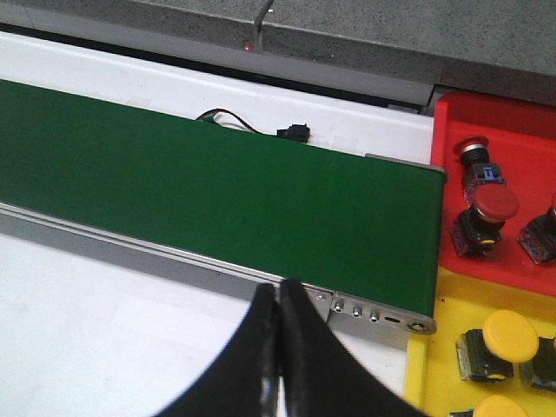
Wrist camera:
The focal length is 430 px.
**Would the yellow-capped btn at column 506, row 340 be in the half of this photo touching the neighbouring image if the neighbour went on the left?
Options: no | yes**
no

**Taking max over x of the image's centre point and the yellow-capped btn, which would be picked, the centre or the object?
Options: the object | the centre**
the object

